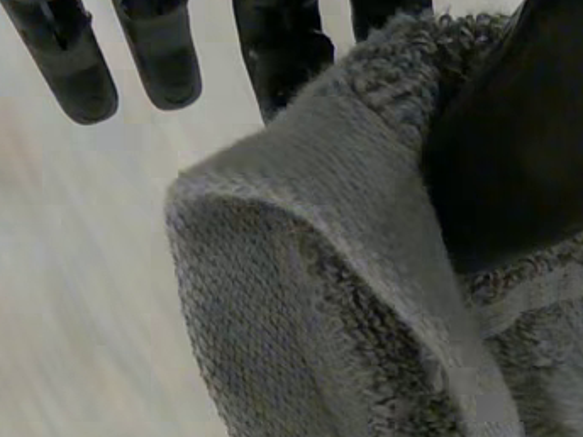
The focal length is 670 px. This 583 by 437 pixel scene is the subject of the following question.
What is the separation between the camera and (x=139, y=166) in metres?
0.55

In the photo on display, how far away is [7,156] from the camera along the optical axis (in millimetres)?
522

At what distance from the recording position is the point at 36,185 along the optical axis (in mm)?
526

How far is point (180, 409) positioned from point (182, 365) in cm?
3.5

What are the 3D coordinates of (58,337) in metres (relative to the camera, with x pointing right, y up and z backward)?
(-0.174, -0.091, -0.516)

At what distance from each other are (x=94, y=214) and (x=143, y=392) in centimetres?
14.3

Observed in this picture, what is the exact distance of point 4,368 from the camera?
19.86 inches

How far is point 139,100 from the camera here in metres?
0.55

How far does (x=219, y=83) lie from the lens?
573 millimetres

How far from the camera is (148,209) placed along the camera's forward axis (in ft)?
1.79

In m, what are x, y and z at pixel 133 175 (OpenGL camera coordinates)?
(-0.122, 0.032, -0.545)

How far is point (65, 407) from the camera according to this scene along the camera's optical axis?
51.1 centimetres

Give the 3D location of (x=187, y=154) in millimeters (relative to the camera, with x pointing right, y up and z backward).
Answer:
(-82, 50, -559)

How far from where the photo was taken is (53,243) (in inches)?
20.62
